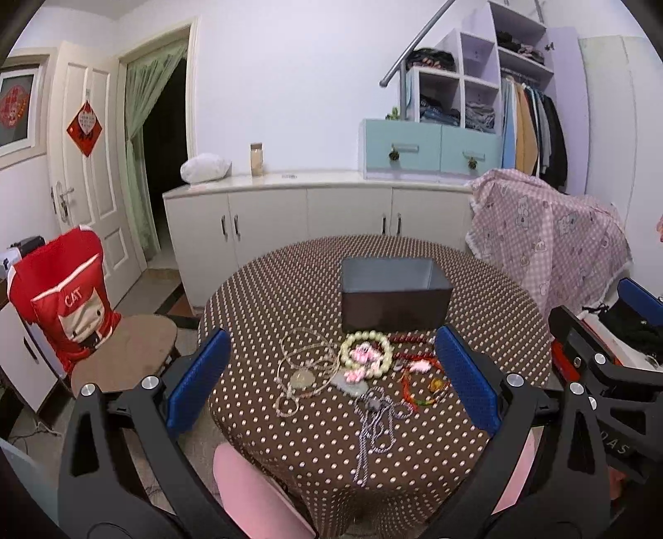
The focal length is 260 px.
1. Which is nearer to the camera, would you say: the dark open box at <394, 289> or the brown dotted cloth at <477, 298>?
the dark open box
